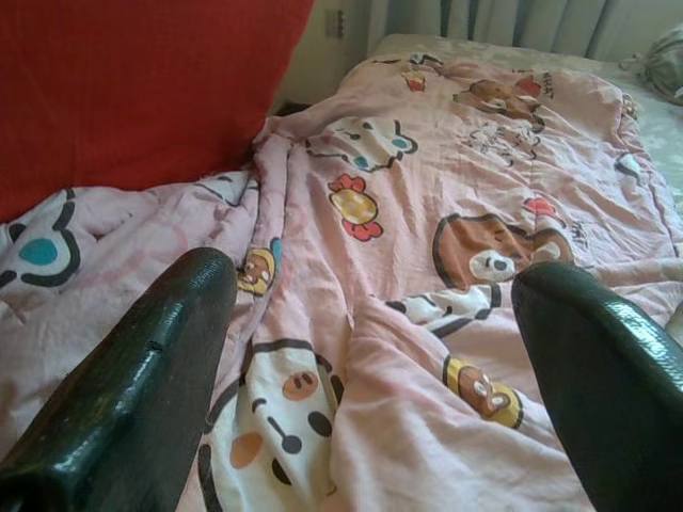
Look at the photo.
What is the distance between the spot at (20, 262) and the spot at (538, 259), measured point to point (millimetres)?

About 550 millimetres apart.

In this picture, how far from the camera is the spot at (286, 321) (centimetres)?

It's roughly 43.3 centimetres from the lens.

